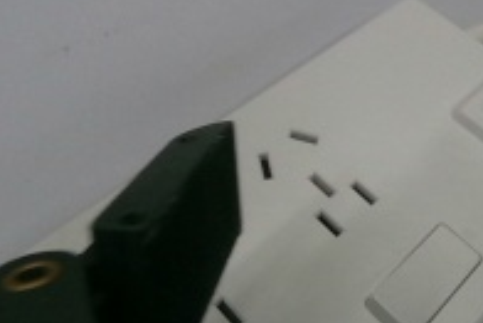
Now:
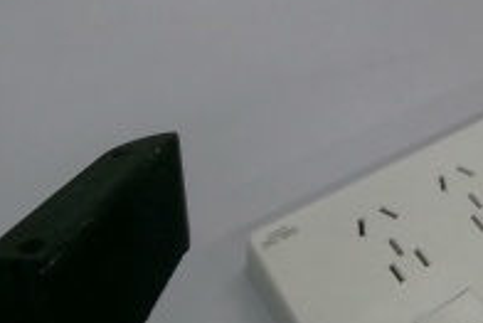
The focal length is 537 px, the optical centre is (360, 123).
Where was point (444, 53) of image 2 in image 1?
[202, 4]
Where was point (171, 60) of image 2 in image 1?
out of view
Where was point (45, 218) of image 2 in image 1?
on the gripper
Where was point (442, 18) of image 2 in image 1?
out of view
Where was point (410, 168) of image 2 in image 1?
hidden
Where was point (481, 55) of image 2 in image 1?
out of view
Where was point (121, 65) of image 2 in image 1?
out of view
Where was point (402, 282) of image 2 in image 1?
out of view
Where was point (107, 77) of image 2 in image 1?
out of view
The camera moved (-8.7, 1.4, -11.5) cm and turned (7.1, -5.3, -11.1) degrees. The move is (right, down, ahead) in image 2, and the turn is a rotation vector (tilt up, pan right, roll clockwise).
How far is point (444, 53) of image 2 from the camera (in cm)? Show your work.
In image 1: (202, 4)
Lens distortion: small
Corrected for the turn = (202, 4) rotated by (-7.1, 5.3, 11.1) degrees = (276, 52)
Shift in x = 276 - 444 = -168 px
Pixels from centre = 276 - 360 = -84 px
Depth = (focal length * move right - pixels from centre * move ahead) / shift = (537 * (-8.7) - (-84) * (-11.5)) / (-168) = (-4671.9 - 966) / (-168) = -5637.9 / (-168) = 33.6 cm
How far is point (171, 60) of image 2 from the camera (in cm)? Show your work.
In image 1: out of view, so can't triangulate
Estimated depth: about 29.4 cm
